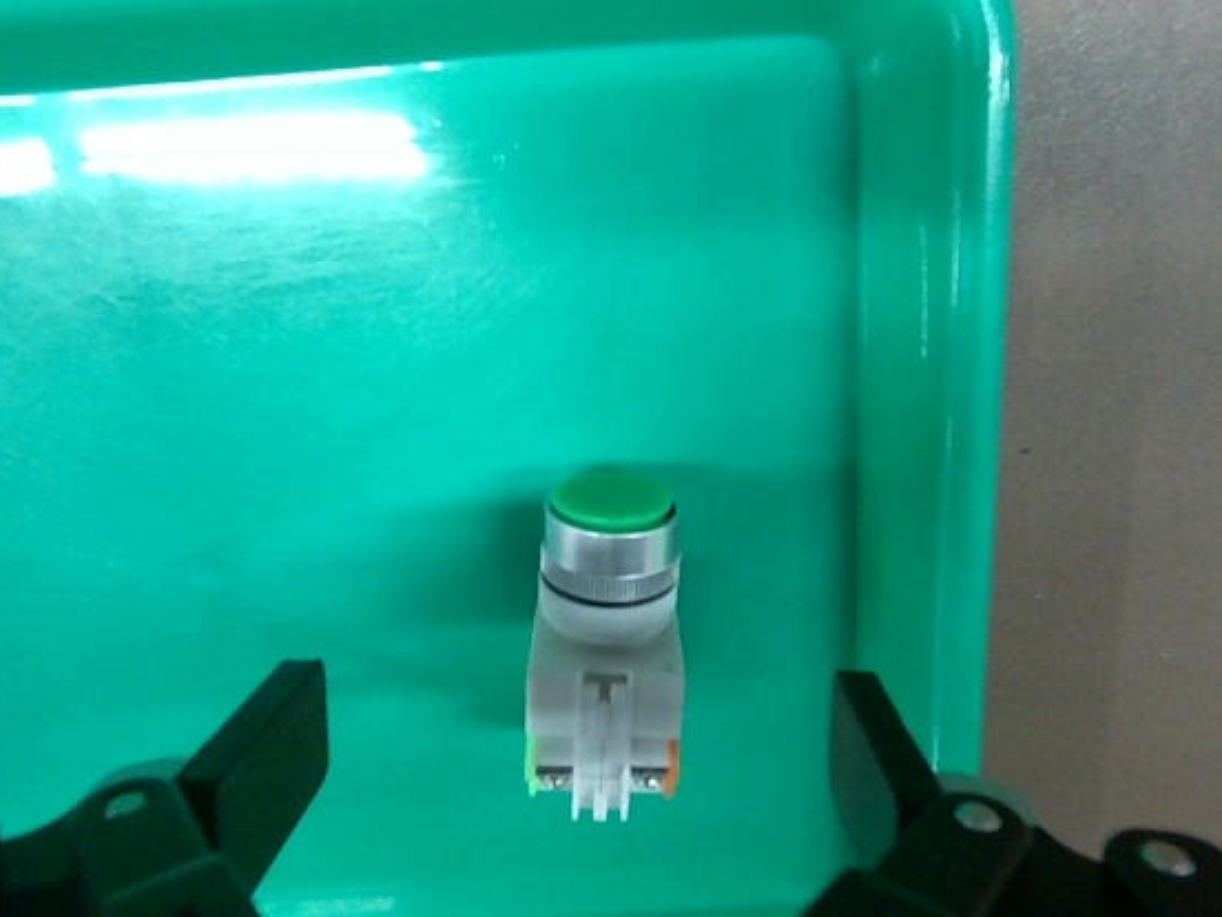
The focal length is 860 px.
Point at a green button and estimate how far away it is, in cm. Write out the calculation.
Location: (607, 650)
Opposite edges: (532, 645), (680, 645)
Span in pixels = 680 - 532 = 148 px
Physical span ≈ 2.9 cm
Distance from the camera = focal length × physical span / span in pixels = 860 × 2.9 / 148 = 16.9 cm
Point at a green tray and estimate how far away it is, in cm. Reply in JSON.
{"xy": [184, 364], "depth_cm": 17.9}
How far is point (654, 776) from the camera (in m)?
0.17
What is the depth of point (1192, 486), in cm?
19.5
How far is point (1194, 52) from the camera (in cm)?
16.8
